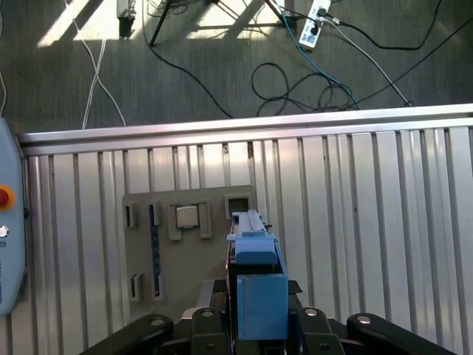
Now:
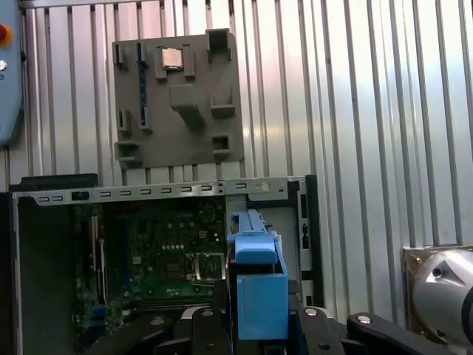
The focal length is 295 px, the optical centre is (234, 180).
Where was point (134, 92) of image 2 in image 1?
[146, 254]
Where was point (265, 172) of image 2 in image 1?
hidden
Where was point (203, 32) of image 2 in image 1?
[220, 185]
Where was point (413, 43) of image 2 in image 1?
[446, 192]
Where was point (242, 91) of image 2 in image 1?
hidden
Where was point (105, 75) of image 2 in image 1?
[114, 231]
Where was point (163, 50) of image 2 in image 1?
[178, 209]
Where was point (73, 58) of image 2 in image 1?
[79, 212]
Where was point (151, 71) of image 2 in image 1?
[165, 229]
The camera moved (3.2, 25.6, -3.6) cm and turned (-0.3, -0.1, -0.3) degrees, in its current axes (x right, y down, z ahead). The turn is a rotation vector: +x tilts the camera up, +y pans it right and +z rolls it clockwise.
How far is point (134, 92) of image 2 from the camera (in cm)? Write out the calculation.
Same point in image 1: (146, 254)
Lens distortion: small
With the camera's turn undone = (146, 254) rotated by (0.3, 0.1, 0.3) degrees = (146, 252)
Disparity in y = 252 - 92 = 160 px
Pixels from centre = 252 - 180 = 72 px
Depth = (focal length * move down - pixels from centre * move ahead) / disparity = (295 * 25.6 - 72 * (-3.6)) / 160 = (7552 - (-259.2)) / 160 = 7811.2 / 160 = 48.8 cm
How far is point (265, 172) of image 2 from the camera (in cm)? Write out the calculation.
Same point in image 1: hidden, so can't triangulate
Estimated depth ≈ 49.7 cm
